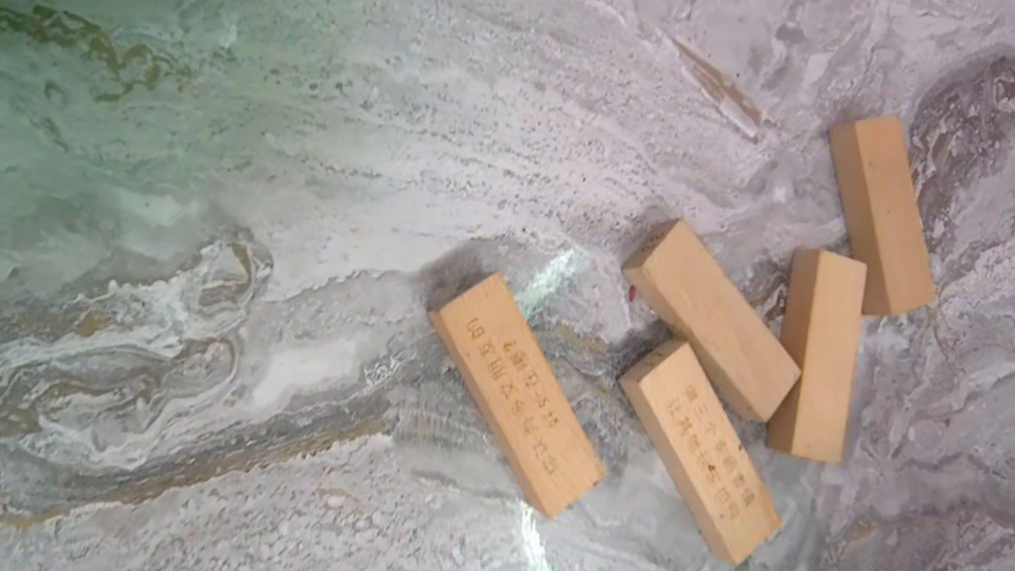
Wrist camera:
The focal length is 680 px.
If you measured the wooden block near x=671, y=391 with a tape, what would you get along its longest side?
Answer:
Approximately 7.9 centimeters
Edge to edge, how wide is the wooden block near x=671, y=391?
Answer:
Approximately 2.8 centimeters
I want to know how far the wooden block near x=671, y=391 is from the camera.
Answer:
Approximately 24.1 centimeters
